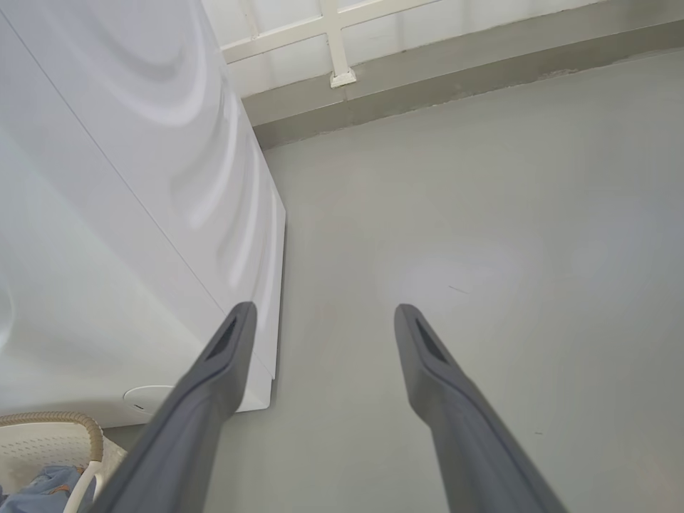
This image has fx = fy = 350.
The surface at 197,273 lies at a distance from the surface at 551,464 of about 0.395 m.
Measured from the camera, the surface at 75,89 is 0.214 m away.
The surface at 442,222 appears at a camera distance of 0.618 m.
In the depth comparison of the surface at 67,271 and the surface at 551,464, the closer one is the surface at 67,271.
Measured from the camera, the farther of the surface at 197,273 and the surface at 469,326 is the surface at 469,326.
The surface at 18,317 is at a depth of 0.272 m.
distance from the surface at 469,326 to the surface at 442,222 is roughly 0.209 m
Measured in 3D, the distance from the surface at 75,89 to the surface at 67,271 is 0.128 m.
